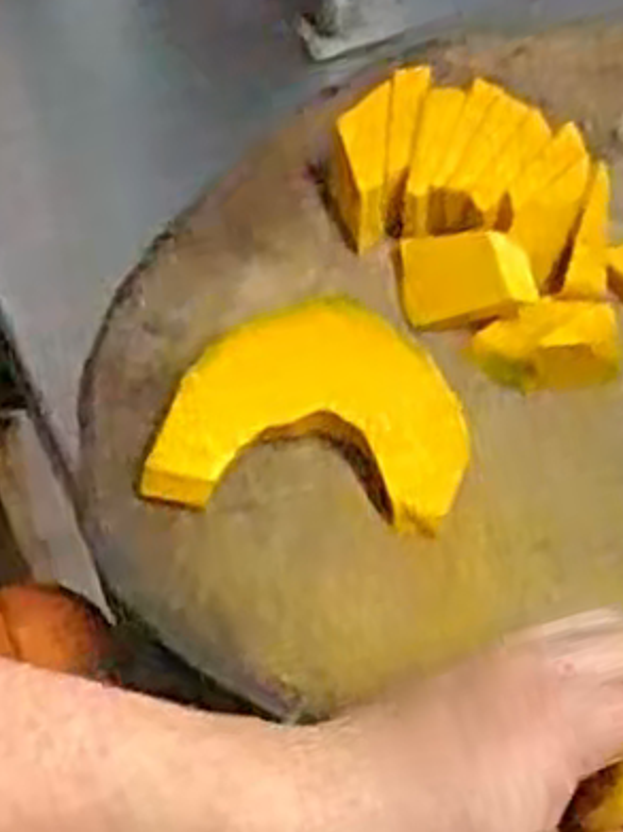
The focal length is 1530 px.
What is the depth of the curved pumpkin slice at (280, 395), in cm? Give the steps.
Endpoints: (141, 461), (470, 459)
Real span ≈ 11.1 cm
Apparent span = √((470 − 141)² + (461 − 459)²) = 329 px
Distance = focal length × real span / apparent span = 1530 × 11.1 / 329 = 51.6 cm
